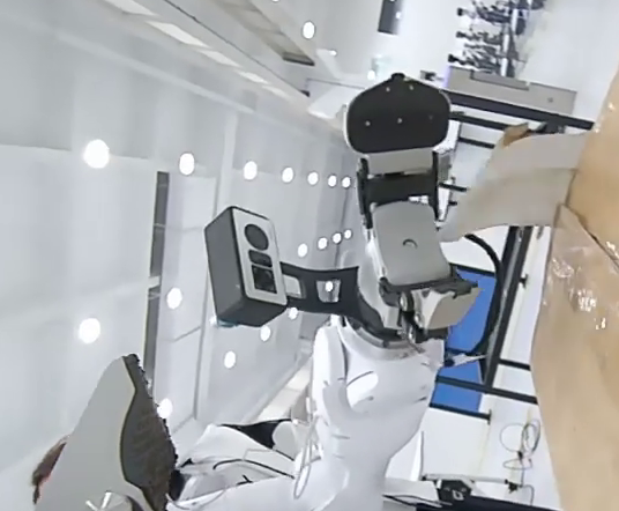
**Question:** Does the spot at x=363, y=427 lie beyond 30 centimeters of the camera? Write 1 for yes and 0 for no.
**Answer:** 1

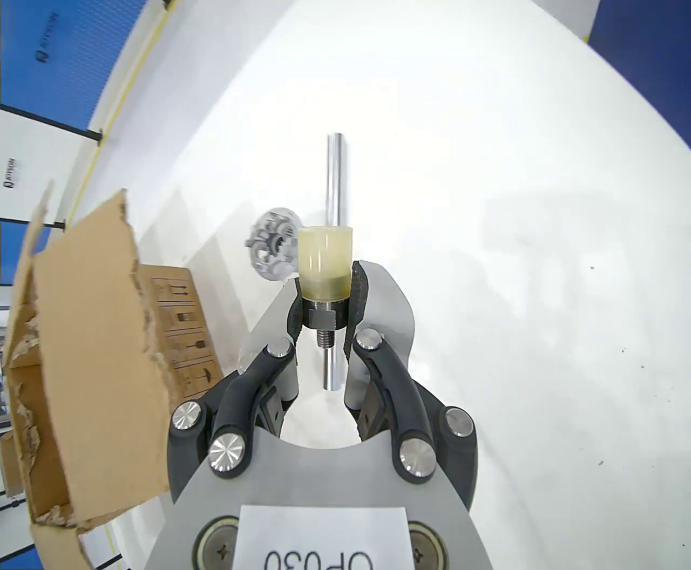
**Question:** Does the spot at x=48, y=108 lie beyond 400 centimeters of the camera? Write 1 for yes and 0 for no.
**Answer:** 0

